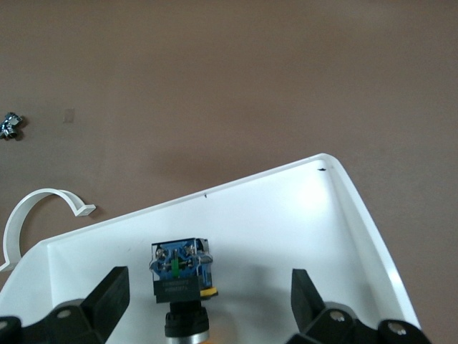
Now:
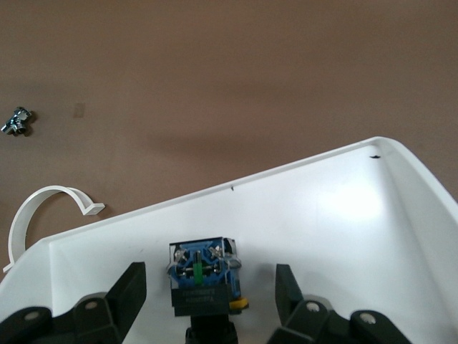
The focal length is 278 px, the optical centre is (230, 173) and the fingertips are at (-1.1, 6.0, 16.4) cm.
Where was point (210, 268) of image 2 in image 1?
[185, 264]
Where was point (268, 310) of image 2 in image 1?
[233, 296]
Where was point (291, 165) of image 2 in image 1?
[254, 177]
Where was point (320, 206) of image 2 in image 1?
[278, 211]
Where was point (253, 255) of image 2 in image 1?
[223, 252]
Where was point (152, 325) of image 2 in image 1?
[140, 312]
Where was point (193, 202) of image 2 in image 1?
[173, 208]
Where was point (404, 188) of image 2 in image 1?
[342, 195]
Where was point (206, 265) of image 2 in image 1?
[182, 261]
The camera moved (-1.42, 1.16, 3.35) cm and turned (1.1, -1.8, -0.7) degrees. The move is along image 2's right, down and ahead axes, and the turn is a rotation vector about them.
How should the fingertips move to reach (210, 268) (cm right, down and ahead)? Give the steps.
Same point in image 1: (185, 264)
Lens distortion: small, but the shift is too small to rely on once the turn is undone
Estimated depth ~ 14.7 cm
Right of the camera = (x - centre x) * depth / focal length = (210 - 230) * 14.7 / 278 = -1.1 cm
Down from the camera = (y - centre y) * depth / focal length = (268 - 173) * 14.7 / 278 = 5.0 cm
From the fingertips = (right, down, depth) - fingertips = (-1.1, 5.0, 14.7) - (-1.1, 6.0, 16.4) = (0.0, -1.0, -1.7) cm
Would closing now pinch that exact spot? maybe
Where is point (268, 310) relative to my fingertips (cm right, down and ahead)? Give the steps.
Same point in image 1: (233, 296)
Lens distortion: small
Without the rotation = (233, 296) rotated by (-1.1, 1.8, 0.7) degrees = (240, 303)
Parallax in x = 240 - 268 = -28 px
Pixels from centre = 240 - 230 = 10 px
Depth = (focal length * move right - pixels from centre * move ahead) / parallax = (278 * (-1.42) - 10 * 3.35) / (-28) = (-394.76 - 33.5) / (-28) = -428.26 / (-28) = 15.3 cm
Right of the camera = (x - centre x) * depth / focal length = (268 - 230) * 15.3 / 278 = 2.1 cm
Down from the camera = (y - centre y) * depth / focal length = (310 - 173) * 15.3 / 278 = 7.5 cm
From the fingertips = (right, down, depth) - fingertips = (2.1, 7.5, 15.3) - (-1.1, 6.0, 16.4) = (3.2, 1.5, -1.1) cm
Would closing now pinch that exact spot? maybe
